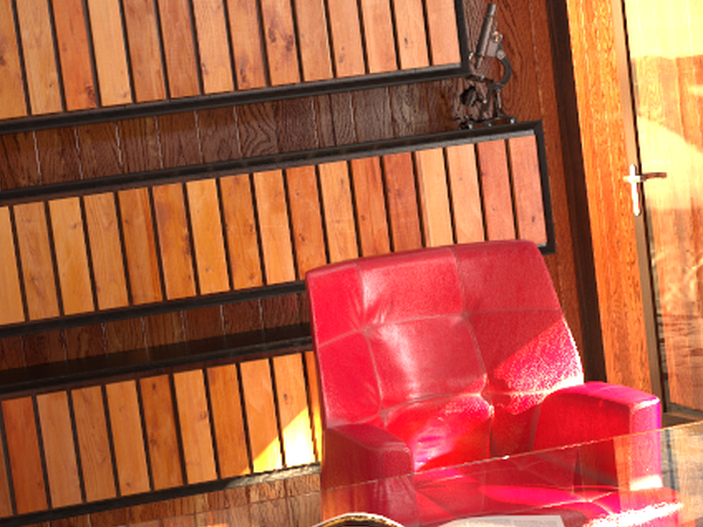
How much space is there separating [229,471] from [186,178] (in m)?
0.82

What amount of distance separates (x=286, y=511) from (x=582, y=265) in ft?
7.80

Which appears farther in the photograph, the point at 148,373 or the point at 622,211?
the point at 622,211

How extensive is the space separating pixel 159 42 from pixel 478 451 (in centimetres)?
142

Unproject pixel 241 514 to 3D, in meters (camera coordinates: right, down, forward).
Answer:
(-0.19, 0.43, 2.48)

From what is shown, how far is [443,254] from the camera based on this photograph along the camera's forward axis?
3412 millimetres

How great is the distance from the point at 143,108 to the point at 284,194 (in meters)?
0.45

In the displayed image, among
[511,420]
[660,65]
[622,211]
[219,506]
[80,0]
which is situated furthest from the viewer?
[622,211]

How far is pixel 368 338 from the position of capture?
3350mm

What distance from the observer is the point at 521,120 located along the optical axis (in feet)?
15.0

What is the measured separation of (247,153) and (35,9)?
81cm

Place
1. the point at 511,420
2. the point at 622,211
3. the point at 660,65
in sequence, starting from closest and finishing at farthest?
the point at 511,420 < the point at 660,65 < the point at 622,211

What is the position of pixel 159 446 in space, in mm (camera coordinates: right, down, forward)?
(-525, 502, 3994)

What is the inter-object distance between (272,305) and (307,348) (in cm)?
31

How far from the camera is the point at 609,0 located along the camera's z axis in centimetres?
581

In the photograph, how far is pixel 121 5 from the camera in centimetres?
392

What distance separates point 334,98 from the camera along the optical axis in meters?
4.41

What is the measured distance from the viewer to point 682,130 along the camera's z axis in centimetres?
519

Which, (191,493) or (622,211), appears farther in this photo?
(622,211)

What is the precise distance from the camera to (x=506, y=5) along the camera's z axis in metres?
4.55

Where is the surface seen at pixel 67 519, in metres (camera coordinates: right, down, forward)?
(-0.83, 0.75, 4.25)

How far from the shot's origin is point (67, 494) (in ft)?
12.9

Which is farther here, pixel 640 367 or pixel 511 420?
pixel 640 367
